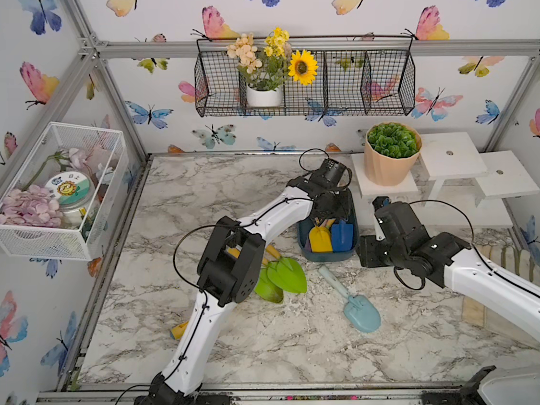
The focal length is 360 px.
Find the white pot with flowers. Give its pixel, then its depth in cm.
(270, 62), 88.3 cm
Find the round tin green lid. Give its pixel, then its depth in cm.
(74, 191), 66.5 cm
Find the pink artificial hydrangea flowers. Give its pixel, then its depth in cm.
(34, 205), 60.9 cm
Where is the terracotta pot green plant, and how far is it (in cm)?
(392, 148), 85.2 cm
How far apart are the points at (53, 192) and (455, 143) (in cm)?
91.2
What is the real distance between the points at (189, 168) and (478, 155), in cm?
86.3
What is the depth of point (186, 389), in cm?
63.7
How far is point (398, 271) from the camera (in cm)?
96.8
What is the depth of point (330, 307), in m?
0.904
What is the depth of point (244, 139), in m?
1.241
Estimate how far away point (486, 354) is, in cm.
83.6
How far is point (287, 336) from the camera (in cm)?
86.1
